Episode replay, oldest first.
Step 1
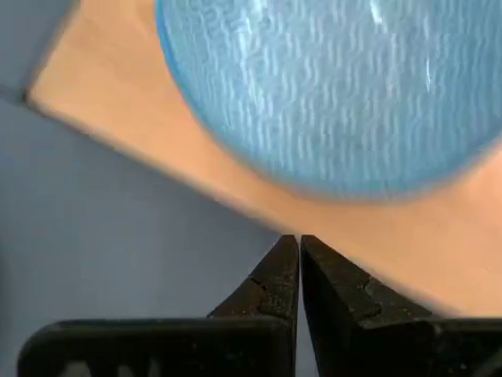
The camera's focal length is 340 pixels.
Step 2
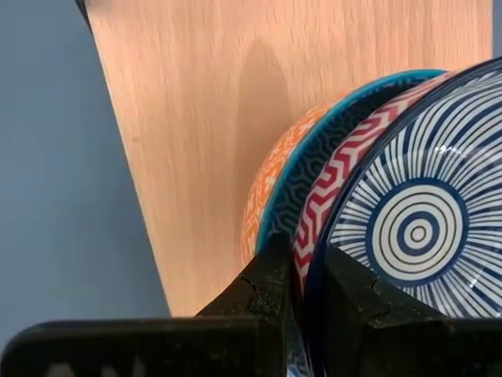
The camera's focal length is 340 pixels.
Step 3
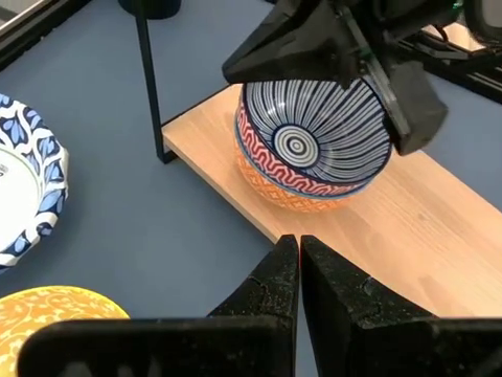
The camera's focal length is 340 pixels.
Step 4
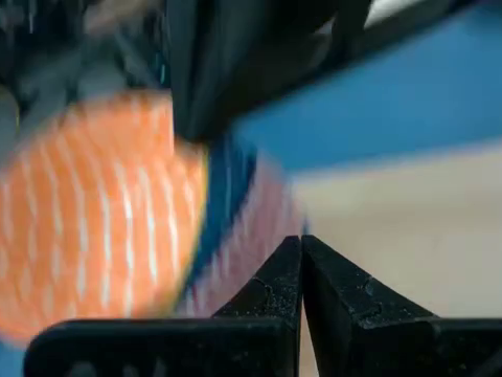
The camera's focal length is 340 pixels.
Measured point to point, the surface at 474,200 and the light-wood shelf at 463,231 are 24 mm apart.
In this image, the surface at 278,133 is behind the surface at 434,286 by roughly 224 mm.
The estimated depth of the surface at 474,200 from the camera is 206 mm.
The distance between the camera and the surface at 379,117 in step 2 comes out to 87 mm.
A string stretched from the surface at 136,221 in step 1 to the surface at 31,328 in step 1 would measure 80 mm.
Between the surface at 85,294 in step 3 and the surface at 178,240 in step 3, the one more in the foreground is the surface at 85,294 in step 3.
